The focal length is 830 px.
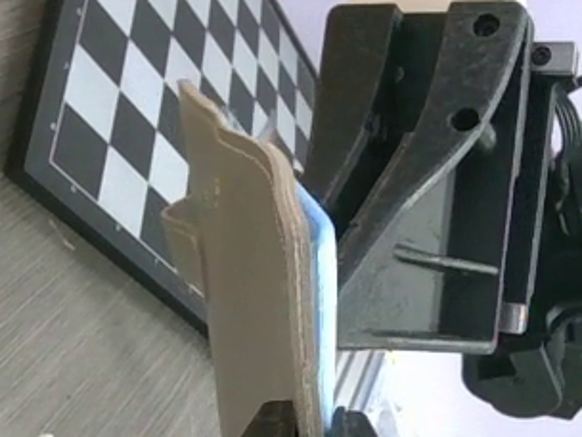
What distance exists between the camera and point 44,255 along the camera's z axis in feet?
1.294

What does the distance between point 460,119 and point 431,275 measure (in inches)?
1.68

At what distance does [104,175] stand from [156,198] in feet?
0.152

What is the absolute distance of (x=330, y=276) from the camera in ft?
0.435

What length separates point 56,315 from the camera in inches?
15.47

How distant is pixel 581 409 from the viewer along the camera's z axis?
37.7cm

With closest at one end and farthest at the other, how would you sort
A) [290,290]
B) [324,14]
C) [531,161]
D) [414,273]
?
1. [290,290]
2. [414,273]
3. [531,161]
4. [324,14]

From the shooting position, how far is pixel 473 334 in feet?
0.760

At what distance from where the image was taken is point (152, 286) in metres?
0.456

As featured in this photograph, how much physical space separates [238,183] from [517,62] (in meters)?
0.126

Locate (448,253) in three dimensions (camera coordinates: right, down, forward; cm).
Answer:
(4.5, 1.0, 23.7)

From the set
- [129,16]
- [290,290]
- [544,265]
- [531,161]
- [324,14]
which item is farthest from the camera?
[324,14]

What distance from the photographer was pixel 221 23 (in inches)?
22.80

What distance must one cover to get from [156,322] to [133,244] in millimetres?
62

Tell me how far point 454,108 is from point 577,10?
0.522m

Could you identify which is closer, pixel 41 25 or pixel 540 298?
pixel 540 298

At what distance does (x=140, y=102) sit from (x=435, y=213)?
27.0cm

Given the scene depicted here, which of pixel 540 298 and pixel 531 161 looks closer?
pixel 531 161

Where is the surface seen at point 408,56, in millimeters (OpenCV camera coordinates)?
(36, -48, 254)

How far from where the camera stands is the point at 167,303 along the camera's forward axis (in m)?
0.479

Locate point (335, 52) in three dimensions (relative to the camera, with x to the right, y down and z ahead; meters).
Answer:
(0.014, -0.048, 0.252)

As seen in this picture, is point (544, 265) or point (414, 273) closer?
point (414, 273)

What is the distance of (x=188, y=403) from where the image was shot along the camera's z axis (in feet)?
1.590
